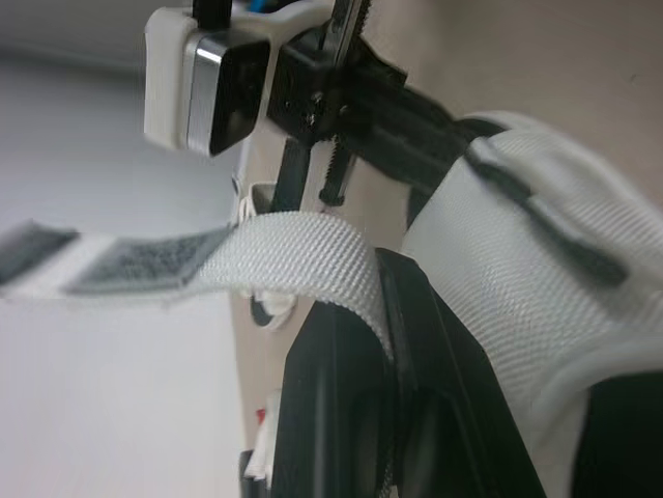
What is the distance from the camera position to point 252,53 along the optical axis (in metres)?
0.142

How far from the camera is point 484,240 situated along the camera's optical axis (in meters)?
0.110

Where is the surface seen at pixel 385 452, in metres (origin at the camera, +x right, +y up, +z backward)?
(0.008, -0.031, -0.060)

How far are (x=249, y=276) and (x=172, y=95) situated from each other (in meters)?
0.090

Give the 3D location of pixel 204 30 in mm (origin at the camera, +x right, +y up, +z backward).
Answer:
(-41, 68, -128)

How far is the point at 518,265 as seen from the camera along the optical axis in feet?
0.313

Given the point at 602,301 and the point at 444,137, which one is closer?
the point at 602,301

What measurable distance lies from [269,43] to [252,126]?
0.032 metres

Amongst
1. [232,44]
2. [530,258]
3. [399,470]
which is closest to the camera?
[399,470]

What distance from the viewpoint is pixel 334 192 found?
0.724 feet

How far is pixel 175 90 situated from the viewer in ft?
0.432

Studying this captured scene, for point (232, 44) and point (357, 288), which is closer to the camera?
point (357, 288)

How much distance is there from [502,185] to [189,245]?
8.2 centimetres

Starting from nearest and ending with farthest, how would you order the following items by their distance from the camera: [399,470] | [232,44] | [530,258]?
[399,470] < [530,258] < [232,44]

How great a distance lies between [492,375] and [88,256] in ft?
0.269

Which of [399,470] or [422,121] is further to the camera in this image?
[422,121]

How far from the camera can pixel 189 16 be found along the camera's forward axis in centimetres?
12.8

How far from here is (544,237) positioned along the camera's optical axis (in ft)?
0.311

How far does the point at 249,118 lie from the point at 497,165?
0.316 ft

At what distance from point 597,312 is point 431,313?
37 millimetres

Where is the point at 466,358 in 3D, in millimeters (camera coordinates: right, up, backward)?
(20, -17, -61)

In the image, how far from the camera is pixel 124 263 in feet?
0.277

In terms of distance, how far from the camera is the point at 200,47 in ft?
0.406
